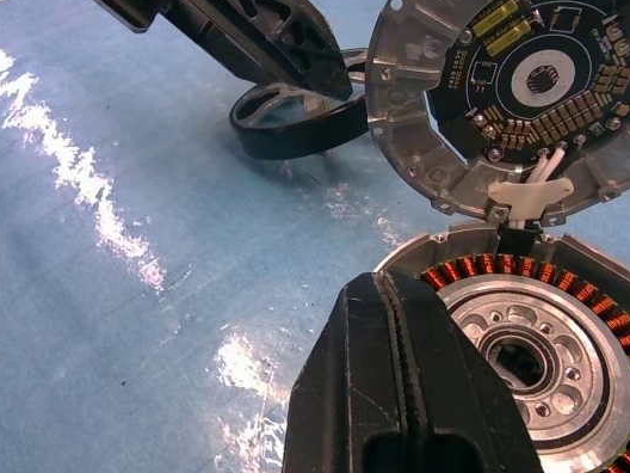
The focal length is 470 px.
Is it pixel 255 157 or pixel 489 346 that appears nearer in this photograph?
pixel 489 346

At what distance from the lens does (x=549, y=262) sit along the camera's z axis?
159 mm

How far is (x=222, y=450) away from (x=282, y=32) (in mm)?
142

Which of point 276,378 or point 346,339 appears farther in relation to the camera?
point 276,378

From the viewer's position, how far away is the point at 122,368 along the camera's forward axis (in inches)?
6.81

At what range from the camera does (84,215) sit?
0.225 metres

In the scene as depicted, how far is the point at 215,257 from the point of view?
20.4 cm

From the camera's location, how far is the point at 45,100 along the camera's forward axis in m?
0.293

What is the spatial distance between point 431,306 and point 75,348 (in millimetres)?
151

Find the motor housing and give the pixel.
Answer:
[570,367]

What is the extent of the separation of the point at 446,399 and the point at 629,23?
0.351 ft

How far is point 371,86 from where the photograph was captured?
12.9 centimetres

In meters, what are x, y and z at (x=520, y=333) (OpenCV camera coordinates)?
(0.061, 0.029, 0.139)

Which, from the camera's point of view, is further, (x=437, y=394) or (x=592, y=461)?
(x=592, y=461)

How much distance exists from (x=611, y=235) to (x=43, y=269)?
0.242 meters

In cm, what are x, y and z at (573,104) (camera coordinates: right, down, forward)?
(7.2, -3.7, 12.9)

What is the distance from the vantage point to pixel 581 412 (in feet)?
0.401

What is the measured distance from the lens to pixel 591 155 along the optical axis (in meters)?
0.137
